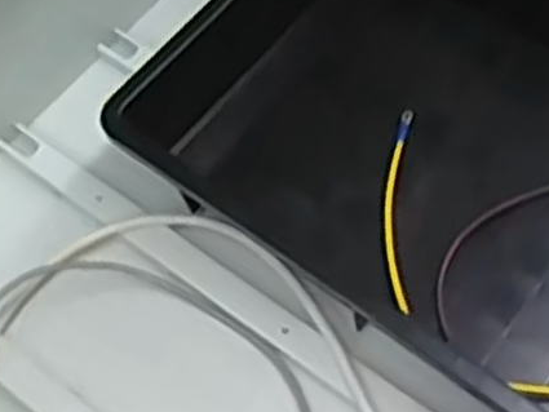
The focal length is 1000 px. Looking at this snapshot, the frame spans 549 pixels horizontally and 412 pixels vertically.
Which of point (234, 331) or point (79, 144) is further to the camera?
point (79, 144)

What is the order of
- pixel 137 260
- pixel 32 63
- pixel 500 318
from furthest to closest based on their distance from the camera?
1. pixel 32 63
2. pixel 137 260
3. pixel 500 318

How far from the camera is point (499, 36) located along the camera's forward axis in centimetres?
74.7

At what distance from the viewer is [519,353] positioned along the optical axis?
640 mm

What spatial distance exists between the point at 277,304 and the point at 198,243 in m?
0.075

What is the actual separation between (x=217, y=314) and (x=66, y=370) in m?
0.106

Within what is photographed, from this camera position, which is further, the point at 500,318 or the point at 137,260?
the point at 137,260

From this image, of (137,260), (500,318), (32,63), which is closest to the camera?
(500,318)

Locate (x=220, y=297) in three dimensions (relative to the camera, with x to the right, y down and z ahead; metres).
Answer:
(-0.037, 0.063, 0.700)

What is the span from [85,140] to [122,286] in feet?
0.412

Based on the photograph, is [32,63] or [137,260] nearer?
[137,260]

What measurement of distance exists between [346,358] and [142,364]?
0.139 m

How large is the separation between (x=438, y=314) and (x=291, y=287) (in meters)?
0.106

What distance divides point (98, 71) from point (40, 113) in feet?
0.181

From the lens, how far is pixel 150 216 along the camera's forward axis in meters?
0.733

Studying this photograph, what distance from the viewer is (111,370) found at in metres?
0.691

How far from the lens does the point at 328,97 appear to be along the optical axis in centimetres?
75.1

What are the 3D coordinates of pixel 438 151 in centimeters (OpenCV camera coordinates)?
(11.8, -3.9, 71.0)

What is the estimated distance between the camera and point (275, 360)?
2.225 feet

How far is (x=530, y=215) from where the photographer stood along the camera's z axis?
0.680 m

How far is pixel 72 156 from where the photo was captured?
2.530 ft

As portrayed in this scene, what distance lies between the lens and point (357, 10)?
2.560 ft

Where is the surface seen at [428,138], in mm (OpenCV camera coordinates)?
(111, -48, 714)
